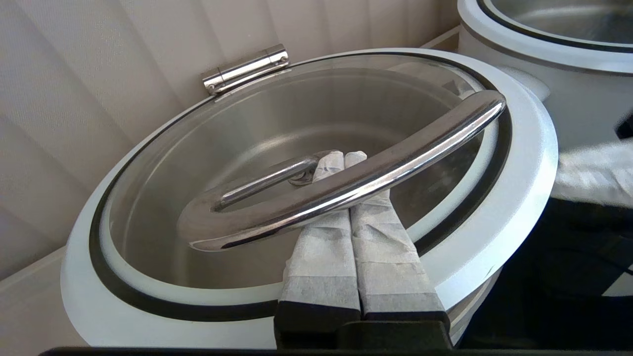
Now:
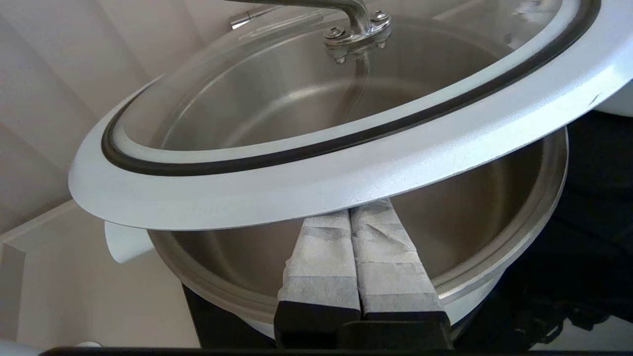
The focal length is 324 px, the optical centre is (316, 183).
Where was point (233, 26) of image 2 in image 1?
[205, 83]
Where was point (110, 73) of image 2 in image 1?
[87, 135]
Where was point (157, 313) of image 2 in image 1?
out of view
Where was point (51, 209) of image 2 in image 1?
[30, 271]
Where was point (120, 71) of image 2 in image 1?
[97, 132]
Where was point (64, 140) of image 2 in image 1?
[43, 201]
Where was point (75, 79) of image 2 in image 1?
[52, 144]
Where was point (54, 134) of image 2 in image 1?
[32, 196]
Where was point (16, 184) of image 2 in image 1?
out of view
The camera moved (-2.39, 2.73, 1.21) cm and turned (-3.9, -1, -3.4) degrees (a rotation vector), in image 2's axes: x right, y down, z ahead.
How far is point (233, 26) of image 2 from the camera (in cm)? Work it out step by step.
Same point in image 1: (205, 83)
Lens distortion: small
Corrected for the turn = (205, 83) rotated by (3.9, 1, 3.4) degrees = (216, 53)
Shift in y = 53 − 26 = 27 px
Pixels from centre = 53 − 183 = -130 px
Depth = (focal length × move down − pixels from centre × move ahead) / shift = (324 × 2.73 − (-130) × 1.21) / 27 = (884.52 − (-157.3)) / 27 = 1041.82 / 27 = 38.6 cm
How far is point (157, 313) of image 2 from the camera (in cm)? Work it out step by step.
Same point in image 1: out of view, so can't triangulate
Estimated depth ≈ 29.8 cm
